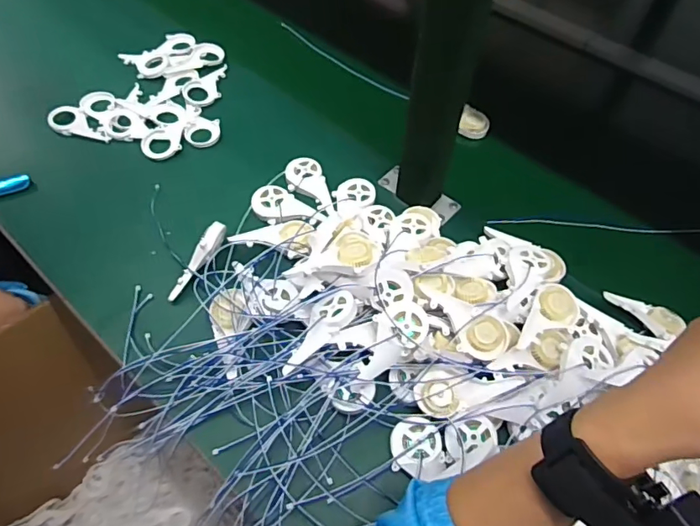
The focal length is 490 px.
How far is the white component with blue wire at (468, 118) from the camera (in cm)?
73.2
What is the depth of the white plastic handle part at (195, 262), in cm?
51.7
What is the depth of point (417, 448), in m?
0.42
